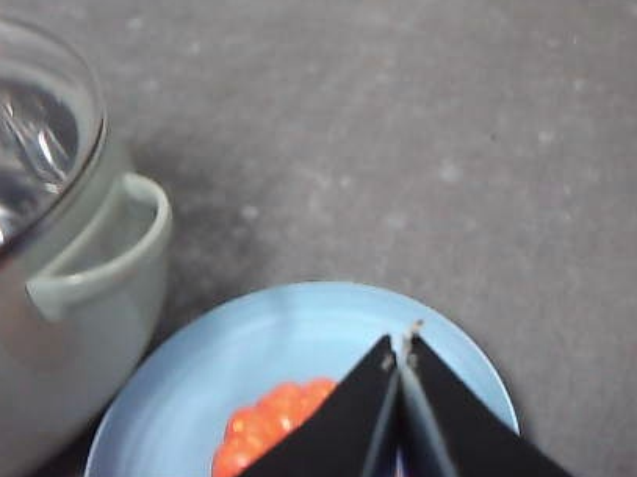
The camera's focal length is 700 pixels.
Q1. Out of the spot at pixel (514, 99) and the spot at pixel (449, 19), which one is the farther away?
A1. the spot at pixel (449, 19)

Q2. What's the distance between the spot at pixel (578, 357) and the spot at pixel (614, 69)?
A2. approx 0.309 m

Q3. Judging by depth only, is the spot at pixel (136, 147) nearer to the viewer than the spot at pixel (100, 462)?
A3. no

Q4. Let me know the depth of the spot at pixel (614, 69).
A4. Close to 0.579 m.

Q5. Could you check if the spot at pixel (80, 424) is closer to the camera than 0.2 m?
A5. no

